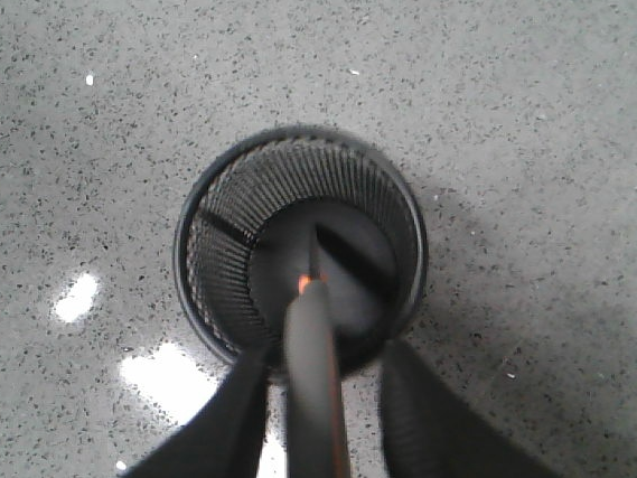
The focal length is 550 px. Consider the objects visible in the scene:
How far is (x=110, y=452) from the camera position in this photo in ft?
0.909

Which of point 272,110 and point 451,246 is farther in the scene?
point 272,110

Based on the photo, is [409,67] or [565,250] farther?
[409,67]

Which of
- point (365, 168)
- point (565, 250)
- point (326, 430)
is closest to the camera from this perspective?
point (326, 430)

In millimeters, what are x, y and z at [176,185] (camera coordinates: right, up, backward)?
(-78, 29, -301)

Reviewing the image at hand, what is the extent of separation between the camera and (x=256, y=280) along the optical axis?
28.0 centimetres

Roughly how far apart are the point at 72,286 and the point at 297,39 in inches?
7.20

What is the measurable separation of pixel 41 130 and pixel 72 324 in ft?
0.365

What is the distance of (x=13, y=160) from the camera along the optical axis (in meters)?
0.311

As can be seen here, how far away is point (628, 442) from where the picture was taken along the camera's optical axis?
0.260 meters

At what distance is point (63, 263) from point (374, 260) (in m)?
0.166

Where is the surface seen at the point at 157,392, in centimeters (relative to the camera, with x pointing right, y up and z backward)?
(-8.2, -7.8, -28.1)

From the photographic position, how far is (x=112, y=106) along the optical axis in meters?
0.313

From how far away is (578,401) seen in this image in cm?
26.5

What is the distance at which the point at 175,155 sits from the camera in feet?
1.000

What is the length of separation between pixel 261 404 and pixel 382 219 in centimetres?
16.8

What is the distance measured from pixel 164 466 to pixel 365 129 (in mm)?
248

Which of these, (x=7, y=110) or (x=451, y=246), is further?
(x=7, y=110)

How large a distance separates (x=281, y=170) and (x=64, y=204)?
0.473 feet

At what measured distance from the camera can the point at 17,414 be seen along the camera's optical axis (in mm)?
284

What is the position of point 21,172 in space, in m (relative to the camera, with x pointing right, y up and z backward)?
(-0.164, 0.037, -0.310)

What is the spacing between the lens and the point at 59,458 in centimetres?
27.8

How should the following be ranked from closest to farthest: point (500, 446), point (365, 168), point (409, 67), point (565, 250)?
point (500, 446), point (365, 168), point (565, 250), point (409, 67)
